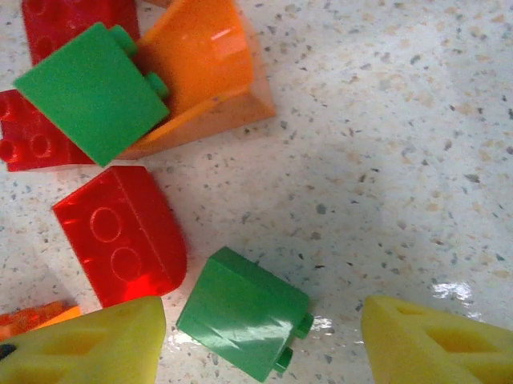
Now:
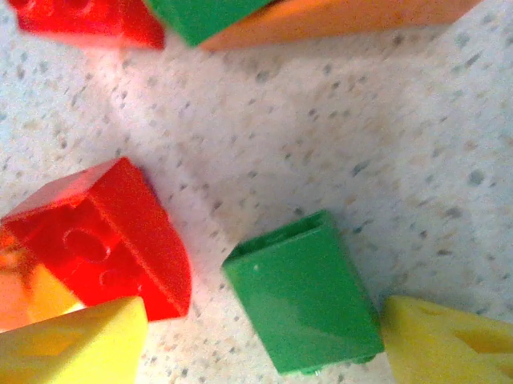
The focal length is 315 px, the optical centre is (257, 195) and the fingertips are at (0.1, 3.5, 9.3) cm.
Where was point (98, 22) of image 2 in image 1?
[54, 158]
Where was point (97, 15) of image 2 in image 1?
[53, 155]
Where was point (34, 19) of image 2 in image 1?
[17, 164]
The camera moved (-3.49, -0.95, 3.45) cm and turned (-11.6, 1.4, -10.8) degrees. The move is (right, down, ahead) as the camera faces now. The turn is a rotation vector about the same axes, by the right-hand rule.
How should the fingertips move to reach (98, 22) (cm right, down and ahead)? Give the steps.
Same point in image 1: (54, 158)
Lens distortion: small
With the camera's turn undone = (54, 158) rotated by (11.6, -1.4, 10.8) degrees = (48, 48)
Disparity in x = 48 - 98 = -50 px
Pixels from centre = 48 - 257 = -209 px
Depth = (focal length * move right - pixels from centre * move ahead) / disparity = (315 * (-3.49) - (-209) * 3.45) / (-50) = (-1099.35 - (-721.05)) / (-50) = -378.3 / (-50) = 7.6 cm
Right of the camera = (x - centre x) * depth / focal length = (98 - 257) * 7.6 / 315 = -3.8 cm
Down from the camera = (y - centre y) * depth / focal length = (22 - 195) * 7.6 / 315 = -4.2 cm
From the fingertips = (right, down, depth) - fingertips = (-3.8, -4.2, 7.6) - (0.1, 3.5, 9.3) = (-3.9, -7.7, -1.7) cm
Would closing now pinch that exact spot? no
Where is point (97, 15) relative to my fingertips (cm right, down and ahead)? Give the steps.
Same point in image 1: (53, 155)
Lens distortion: small
With the camera's turn undone = (53, 155) rotated by (11.6, -1.4, 10.8) degrees = (47, 44)
Disparity in x = 47 - 97 = -50 px
Pixels from centre = 47 - 257 = -210 px
Depth = (focal length * move right - pixels from centre * move ahead) / disparity = (315 * (-3.49) - (-210) * 3.45) / (-50) = (-1099.35 - (-724.5)) / (-50) = -374.85 / (-50) = 7.5 cm
Right of the camera = (x - centre x) * depth / focal length = (97 - 257) * 7.5 / 315 = -3.8 cm
Down from the camera = (y - centre y) * depth / focal length = (15 - 195) * 7.5 / 315 = -4.3 cm
From the fingertips = (right, down, depth) - fingertips = (-3.8, -4.3, 7.5) - (0.1, 3.5, 9.3) = (-3.9, -7.8, -1.8) cm
Would closing now pinch that exact spot? no
